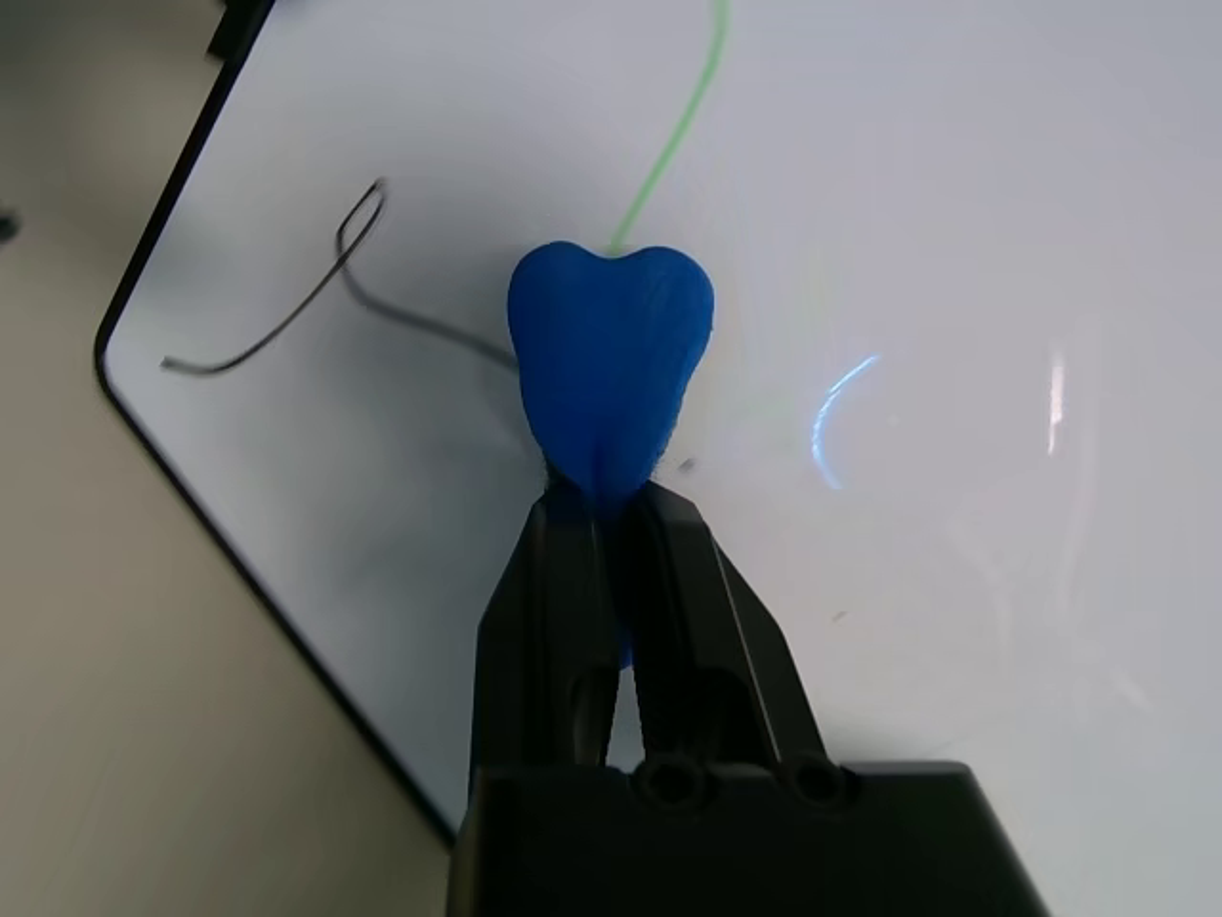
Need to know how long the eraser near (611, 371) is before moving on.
~4.0 centimeters

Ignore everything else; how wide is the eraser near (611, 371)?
~2.8 centimeters

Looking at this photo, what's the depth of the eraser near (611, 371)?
~11.8 centimeters

